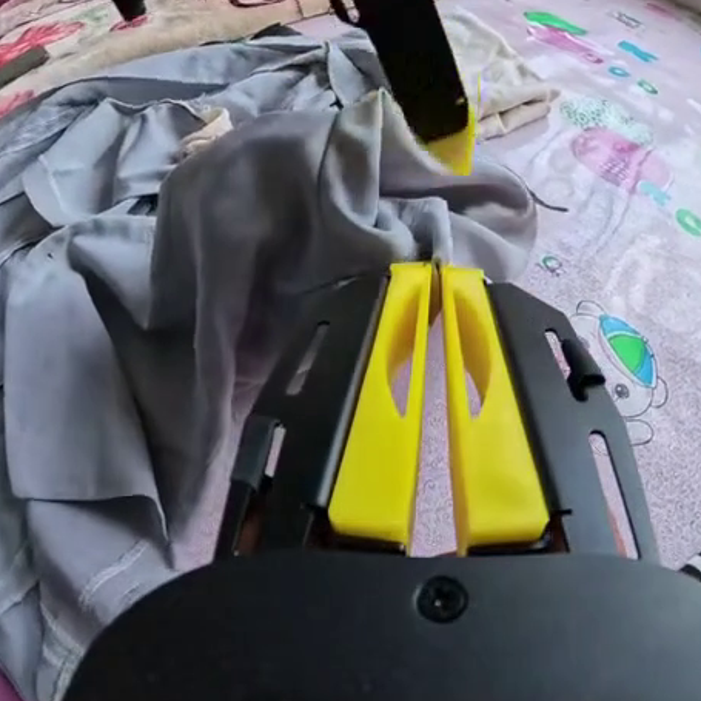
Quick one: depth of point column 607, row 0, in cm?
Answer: 85.3 cm
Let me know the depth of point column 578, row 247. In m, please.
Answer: 0.385 m
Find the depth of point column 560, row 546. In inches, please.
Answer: 2.4 in
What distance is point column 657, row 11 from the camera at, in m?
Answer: 0.863 m
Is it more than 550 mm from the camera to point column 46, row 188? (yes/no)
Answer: no
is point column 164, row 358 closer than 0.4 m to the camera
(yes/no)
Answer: yes
